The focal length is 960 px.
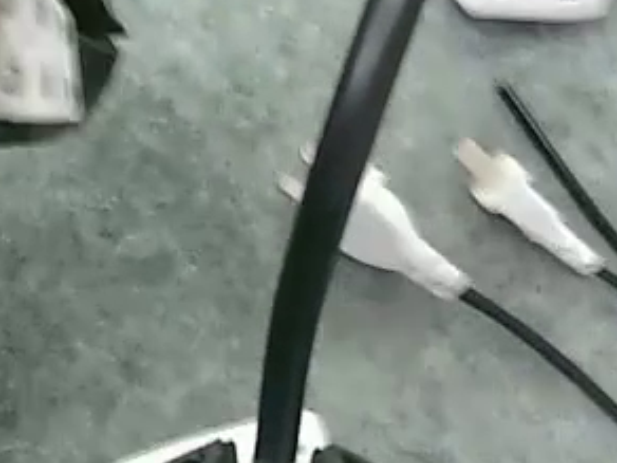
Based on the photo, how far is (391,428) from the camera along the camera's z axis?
0.245 m

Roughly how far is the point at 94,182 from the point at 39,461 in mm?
68

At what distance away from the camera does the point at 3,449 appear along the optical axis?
0.708 feet

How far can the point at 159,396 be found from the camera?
0.752 ft

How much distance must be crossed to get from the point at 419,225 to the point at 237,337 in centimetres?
6.3

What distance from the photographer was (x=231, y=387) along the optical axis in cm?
23.4

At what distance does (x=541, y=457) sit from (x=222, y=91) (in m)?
0.130

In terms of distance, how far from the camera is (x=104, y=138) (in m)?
0.242

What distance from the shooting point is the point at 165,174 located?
244 millimetres

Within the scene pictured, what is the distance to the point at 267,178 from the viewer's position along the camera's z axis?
0.252 metres

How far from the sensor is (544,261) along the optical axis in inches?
10.71

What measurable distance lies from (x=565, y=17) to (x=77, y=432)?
18.4cm

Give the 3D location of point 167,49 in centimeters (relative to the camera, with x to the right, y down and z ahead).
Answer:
(-3.7, -4.7, 25.5)

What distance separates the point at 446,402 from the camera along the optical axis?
251 mm

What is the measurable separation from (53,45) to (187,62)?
107 mm

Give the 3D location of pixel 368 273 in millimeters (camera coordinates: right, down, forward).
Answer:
(16, 11, 257)

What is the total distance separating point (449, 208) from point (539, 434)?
0.067 m

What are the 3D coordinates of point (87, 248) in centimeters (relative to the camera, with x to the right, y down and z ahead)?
(-5.3, 0.4, 23.1)
